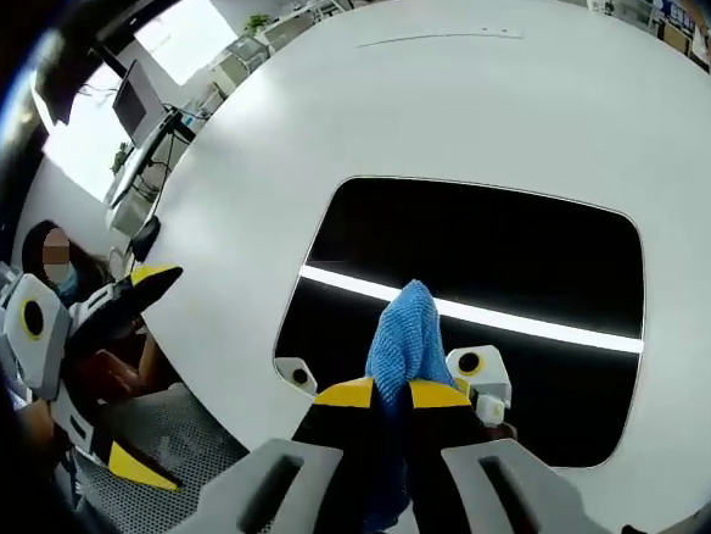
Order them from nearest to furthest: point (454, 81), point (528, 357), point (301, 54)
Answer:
point (528, 357), point (454, 81), point (301, 54)

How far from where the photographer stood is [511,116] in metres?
0.166

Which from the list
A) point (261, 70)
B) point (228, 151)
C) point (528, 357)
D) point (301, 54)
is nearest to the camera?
point (528, 357)

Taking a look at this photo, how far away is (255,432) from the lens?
0.510ft

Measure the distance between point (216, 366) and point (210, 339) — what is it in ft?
0.093

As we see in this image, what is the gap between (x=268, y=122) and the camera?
0.334 meters

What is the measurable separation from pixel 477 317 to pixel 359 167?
0.500 feet

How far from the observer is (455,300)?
0.132m

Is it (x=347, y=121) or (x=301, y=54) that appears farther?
(x=301, y=54)

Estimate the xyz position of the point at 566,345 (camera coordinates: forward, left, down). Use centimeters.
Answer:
(9.5, -10.8, 4.2)

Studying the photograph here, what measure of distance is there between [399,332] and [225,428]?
0.182 m

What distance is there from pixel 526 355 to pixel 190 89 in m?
4.720

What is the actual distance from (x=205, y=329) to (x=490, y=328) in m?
0.242

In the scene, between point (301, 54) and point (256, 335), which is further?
point (301, 54)

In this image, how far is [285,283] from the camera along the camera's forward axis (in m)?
0.192

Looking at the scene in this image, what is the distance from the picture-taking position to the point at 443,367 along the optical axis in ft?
0.355

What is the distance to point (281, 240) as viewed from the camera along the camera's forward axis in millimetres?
211

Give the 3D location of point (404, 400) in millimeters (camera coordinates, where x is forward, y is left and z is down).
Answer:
(92, -19, 54)

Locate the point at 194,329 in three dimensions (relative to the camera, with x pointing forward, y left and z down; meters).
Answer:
(0.226, 0.171, 0.065)

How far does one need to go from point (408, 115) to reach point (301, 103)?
194 mm

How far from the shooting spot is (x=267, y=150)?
291 millimetres

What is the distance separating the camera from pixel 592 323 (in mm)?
91

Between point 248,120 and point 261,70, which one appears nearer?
point 248,120
